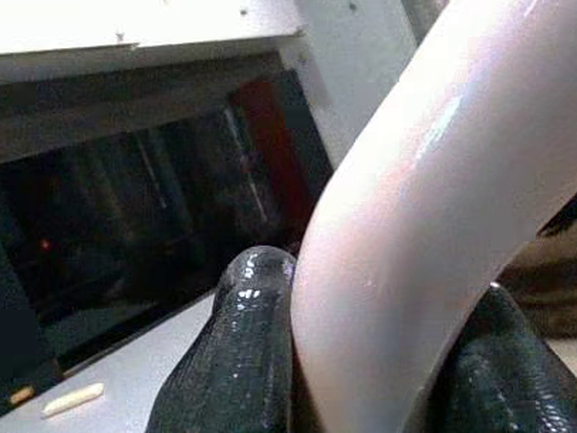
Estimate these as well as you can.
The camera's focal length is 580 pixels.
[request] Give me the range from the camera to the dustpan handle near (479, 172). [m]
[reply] around 0.059 m
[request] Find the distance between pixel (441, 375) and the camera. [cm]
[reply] around 6.5 cm
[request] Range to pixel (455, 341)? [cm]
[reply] around 6.6 cm
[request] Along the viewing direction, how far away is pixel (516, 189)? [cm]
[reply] around 6.0 cm
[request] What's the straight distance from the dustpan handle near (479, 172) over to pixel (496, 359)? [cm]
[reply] around 2.1 cm
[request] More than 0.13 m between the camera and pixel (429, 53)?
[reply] no
